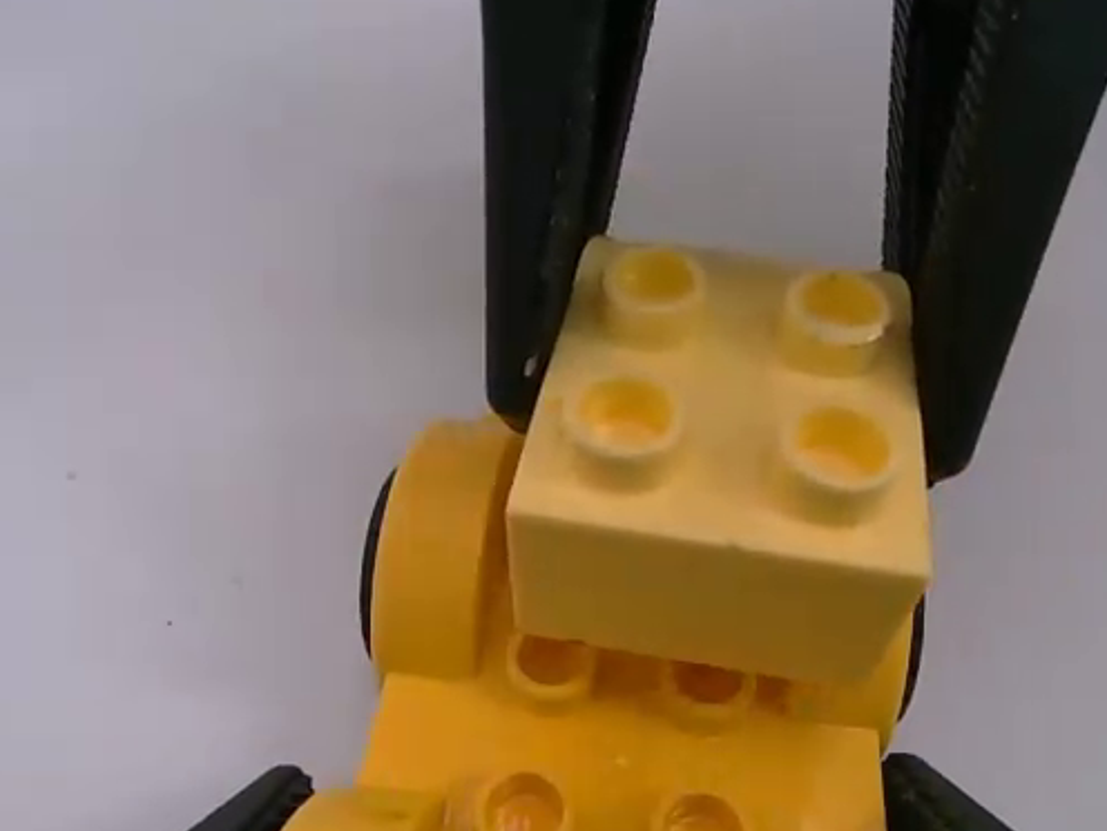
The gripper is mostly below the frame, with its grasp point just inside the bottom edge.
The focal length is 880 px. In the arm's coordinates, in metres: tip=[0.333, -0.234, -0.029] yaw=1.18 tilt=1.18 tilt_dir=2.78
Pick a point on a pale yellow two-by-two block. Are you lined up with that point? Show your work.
Pale yellow two-by-two block: pixel (724, 385)
Where the gripper would land if lowered vertically: (590, 809)
Offset right in the picture ~ 0.014 m
Offset up in the picture ~ 0.020 m
Picture right, in the arm's axes = (cos(yaw), sin(yaw)) = (cos(1.18), sin(1.18)) = (0.381, 0.925)
Picture up, in the arm's axes = (-sin(yaw), cos(yaw)) = (-0.925, 0.381)
Move = offset right * picture right + offset up * picture up = 0.014 * (0.381, 0.925) + 0.020 * (-0.925, 0.381) = (-0.013, 0.021) m
Target = tip + move = (0.333, -0.234) + (-0.013, 0.021) = (0.320, -0.213) m
Length of the move = sqrt((-0.013)**2 + 0.021**2) = 0.025 m
Lined up (within 0.02 m)? 0.025 >= 0.02, so no
